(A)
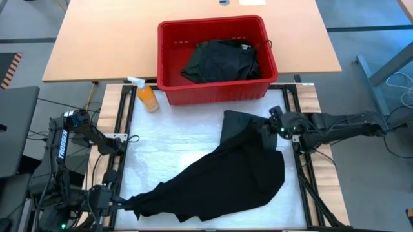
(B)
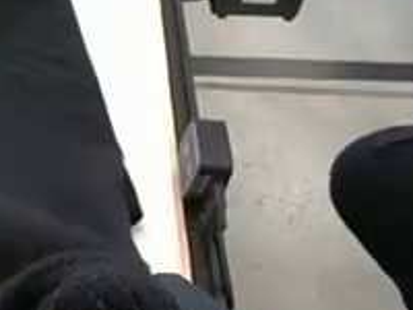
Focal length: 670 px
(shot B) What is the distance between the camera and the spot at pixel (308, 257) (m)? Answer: 1.64
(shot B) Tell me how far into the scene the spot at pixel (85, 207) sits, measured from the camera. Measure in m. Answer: 0.46
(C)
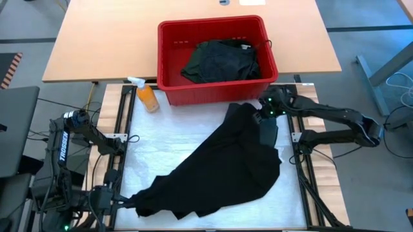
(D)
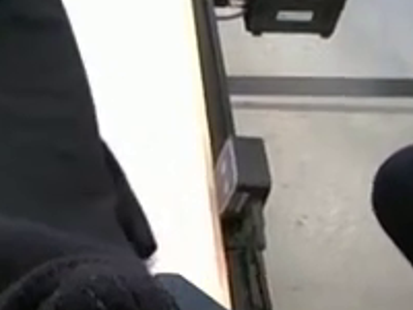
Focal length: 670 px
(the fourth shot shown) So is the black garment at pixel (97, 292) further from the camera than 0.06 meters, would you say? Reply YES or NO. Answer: YES
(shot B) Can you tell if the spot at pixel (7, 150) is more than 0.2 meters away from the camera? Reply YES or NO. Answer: YES
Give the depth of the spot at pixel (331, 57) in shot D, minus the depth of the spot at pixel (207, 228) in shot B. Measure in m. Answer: 1.62
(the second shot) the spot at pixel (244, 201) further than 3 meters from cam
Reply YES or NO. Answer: NO
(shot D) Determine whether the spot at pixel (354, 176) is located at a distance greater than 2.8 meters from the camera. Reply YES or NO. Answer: NO
